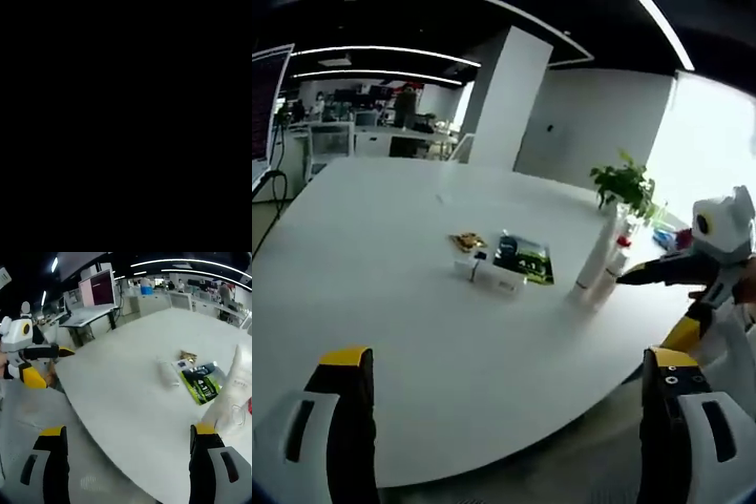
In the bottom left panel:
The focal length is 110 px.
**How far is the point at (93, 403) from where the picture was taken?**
10.9 inches

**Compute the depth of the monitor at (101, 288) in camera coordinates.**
19.1 inches

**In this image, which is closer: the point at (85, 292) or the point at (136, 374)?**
the point at (136, 374)

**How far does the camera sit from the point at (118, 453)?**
7.1 inches

